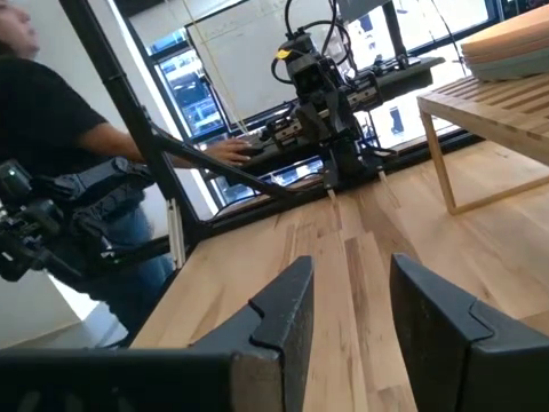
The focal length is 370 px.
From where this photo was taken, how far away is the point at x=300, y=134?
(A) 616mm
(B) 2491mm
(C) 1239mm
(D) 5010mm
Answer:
A
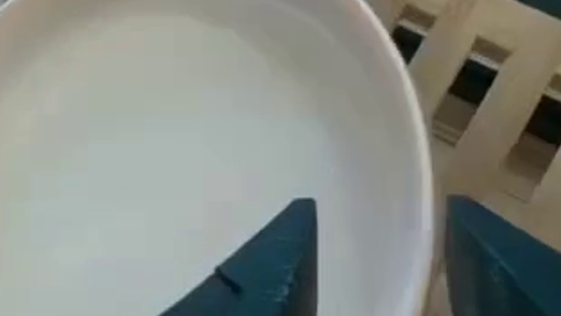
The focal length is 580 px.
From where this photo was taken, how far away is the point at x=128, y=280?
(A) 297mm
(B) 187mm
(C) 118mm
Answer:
B
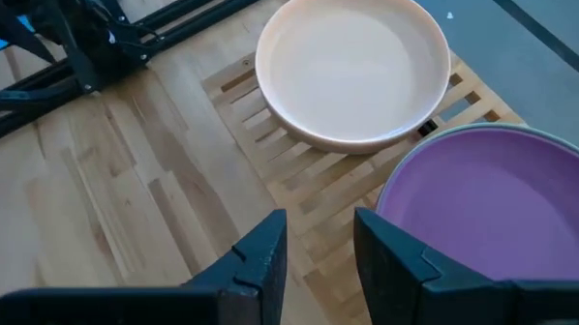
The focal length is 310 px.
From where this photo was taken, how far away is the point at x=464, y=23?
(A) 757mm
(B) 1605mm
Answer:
B
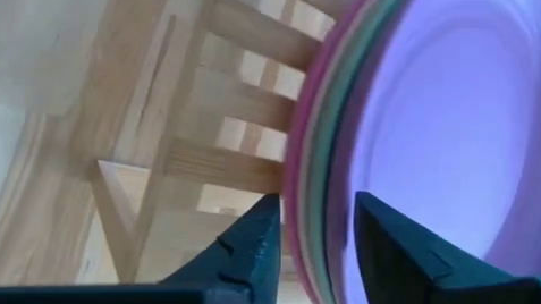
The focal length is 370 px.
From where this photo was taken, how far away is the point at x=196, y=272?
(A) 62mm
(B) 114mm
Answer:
A
